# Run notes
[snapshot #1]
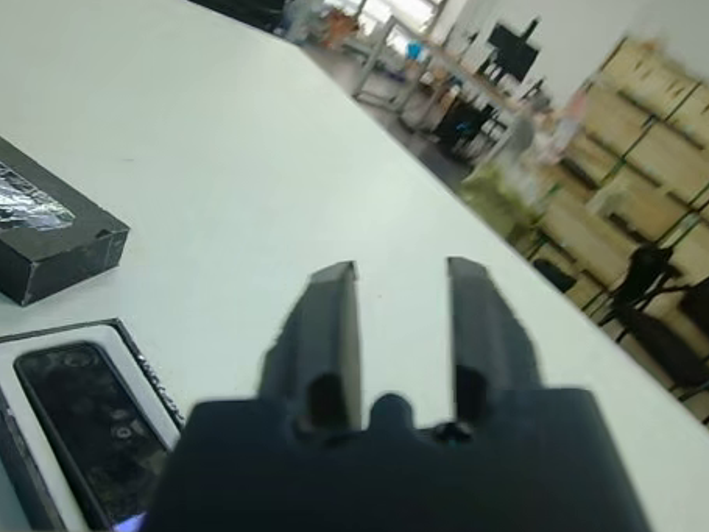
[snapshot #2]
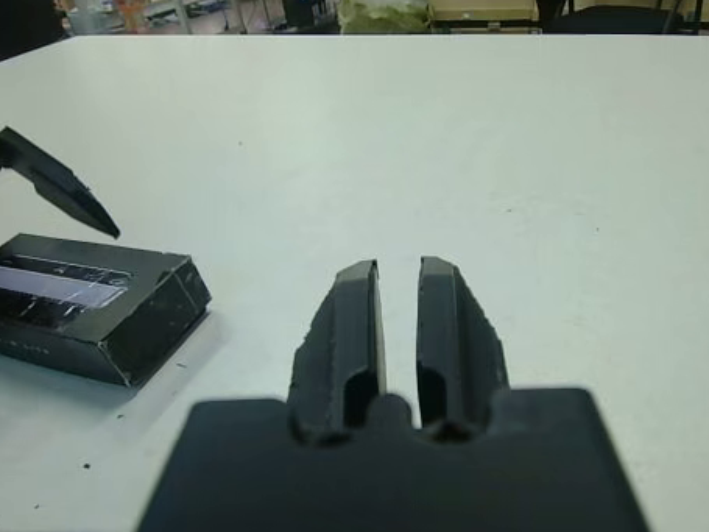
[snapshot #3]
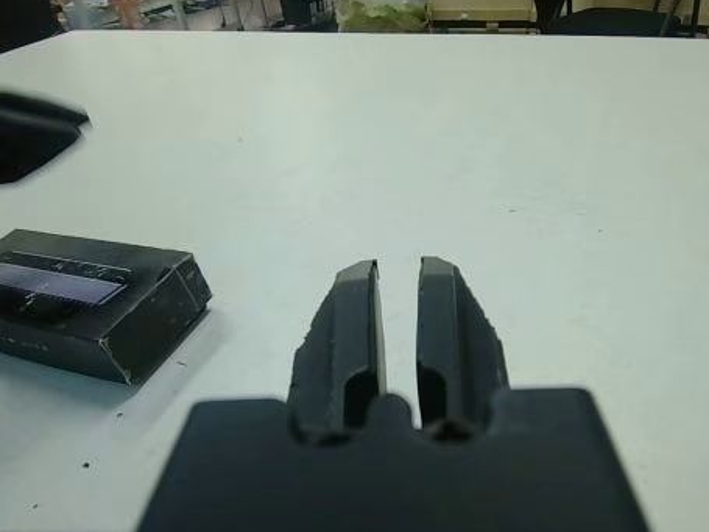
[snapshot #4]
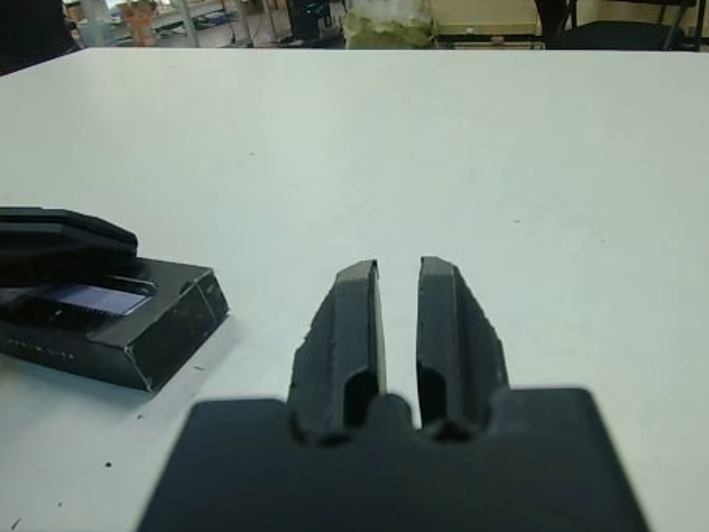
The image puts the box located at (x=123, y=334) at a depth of 191 millimetres.
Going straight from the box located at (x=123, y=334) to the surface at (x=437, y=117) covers 341 millimetres.
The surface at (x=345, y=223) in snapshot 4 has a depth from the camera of 291 millimetres.
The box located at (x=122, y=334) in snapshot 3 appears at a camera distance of 186 millimetres.
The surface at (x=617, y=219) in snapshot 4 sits 255 millimetres from the camera.
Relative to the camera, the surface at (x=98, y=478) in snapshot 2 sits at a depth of 161 millimetres.
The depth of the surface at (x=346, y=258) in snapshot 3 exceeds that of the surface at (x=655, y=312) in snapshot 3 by 61 millimetres.
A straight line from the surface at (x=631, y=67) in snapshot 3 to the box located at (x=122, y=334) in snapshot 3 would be 522 millimetres long.
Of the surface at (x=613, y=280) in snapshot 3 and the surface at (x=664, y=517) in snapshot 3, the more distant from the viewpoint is the surface at (x=613, y=280) in snapshot 3.
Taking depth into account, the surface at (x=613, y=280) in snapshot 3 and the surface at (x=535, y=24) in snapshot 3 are 2558 millimetres apart.
